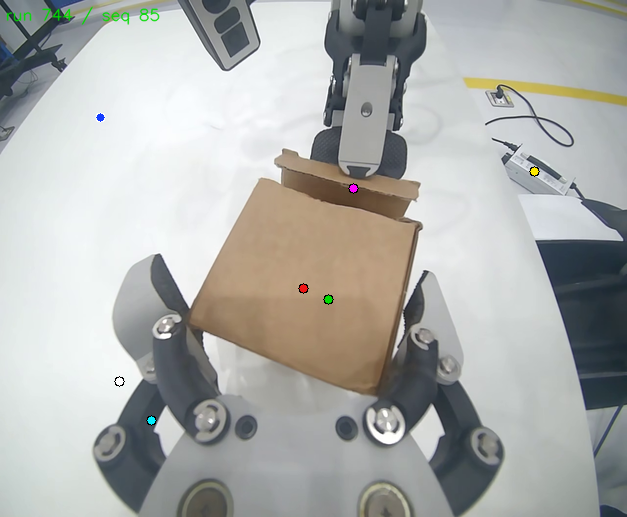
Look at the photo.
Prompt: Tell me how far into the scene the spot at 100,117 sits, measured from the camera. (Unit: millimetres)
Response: Around 274 millimetres

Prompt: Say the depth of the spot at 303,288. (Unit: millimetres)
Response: Around 99 millimetres

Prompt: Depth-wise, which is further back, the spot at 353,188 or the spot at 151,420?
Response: The spot at 353,188

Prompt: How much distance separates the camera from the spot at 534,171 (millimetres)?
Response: Around 860 millimetres

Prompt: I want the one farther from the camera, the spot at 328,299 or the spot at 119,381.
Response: The spot at 119,381

